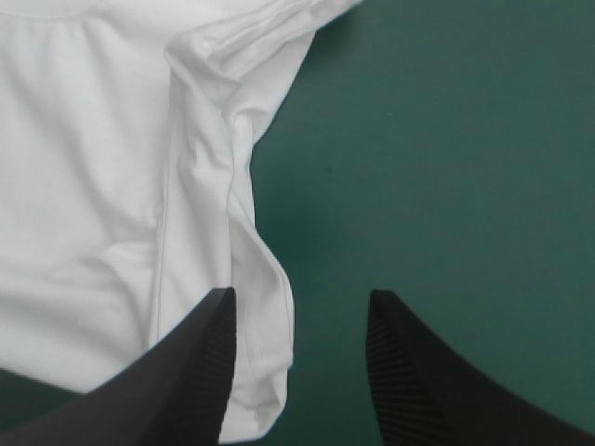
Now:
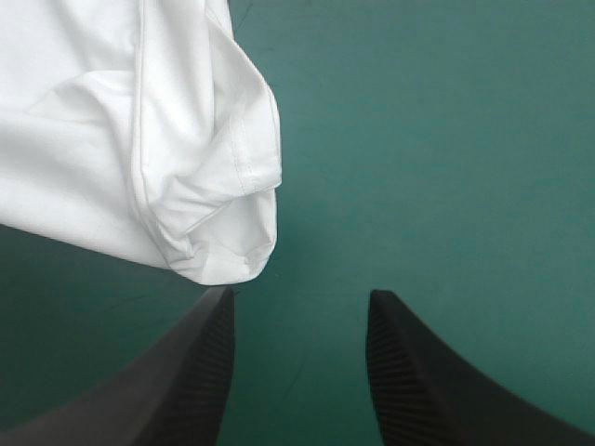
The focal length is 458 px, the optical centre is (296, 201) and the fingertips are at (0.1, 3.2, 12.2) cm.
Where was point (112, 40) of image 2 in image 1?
[136, 213]
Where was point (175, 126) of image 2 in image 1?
[192, 298]
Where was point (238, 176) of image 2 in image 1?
[250, 365]
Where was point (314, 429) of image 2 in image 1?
out of view
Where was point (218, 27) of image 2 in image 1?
[239, 219]
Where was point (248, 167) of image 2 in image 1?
[261, 357]
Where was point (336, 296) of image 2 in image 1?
out of view
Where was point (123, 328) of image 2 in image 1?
out of view
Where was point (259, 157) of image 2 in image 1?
[272, 349]
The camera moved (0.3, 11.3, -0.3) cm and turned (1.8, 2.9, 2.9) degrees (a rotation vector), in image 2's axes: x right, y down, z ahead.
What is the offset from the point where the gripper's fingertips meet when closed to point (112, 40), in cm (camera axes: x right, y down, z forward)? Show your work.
In image 1: (136, 213)
Lens distortion: small
With the camera's turn undone = (136, 213) rotated by (-1.8, -2.9, -2.9) degrees = (110, 237)
Parallax in y = 237 − 40 = 197 px
Pixels from centre = 237 − 201 = 36 px
Depth = (focal length × move down − pixels from centre × move ahead) / parallax = (458 × 11.3 − 36 × (-0.3)) / 197 = (5175.4 − (-10.8)) / 197 = 5186.2 / 197 = 26.3 cm
Right of the camera ≈ -10.4 cm
Down from the camera ≈ -9.1 cm
Offset = (right, down, depth) − fingertips = (-10.4, -9.1, 26.3) − (0.1, 3.2, 12.2) = (-10.5, -12.3, 14.1) cm
Would the fingertips close on that exact spot? no
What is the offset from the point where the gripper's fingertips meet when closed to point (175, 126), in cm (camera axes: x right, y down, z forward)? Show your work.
In image 1: (192, 298)
Lens distortion: small
With the camera's turn undone = (192, 298) rotated by (-1.8, -2.9, -2.9) degrees = (172, 320)
Parallax in y = 320 − 126 = 194 px
Pixels from centre = 320 − 201 = 119 px
Depth = (focal length × move down − pixels from centre × move ahead) / parallax = (458 × 11.3 − 119 × (-0.3)) / 194 = (5175.4 − (-35.7)) / 194 = 5211.1 / 194 = 26.9 cm
Right of the camera = (x − centre x) × depth / focal length = (175 − 296) × 26.9 / 458 = -7.1 cm
Down from the camera = (y − centre y) × depth / focal length = (126 − 201) × 26.9 / 458 = -4.4 cm
Offset = (right, down, depth) − fingertips = (-7.1, -4.4, 26.9) − (0.1, 3.2, 12.2) = (-7.2, -7.6, 14.7) cm
Would the fingertips close on that exact spot? no
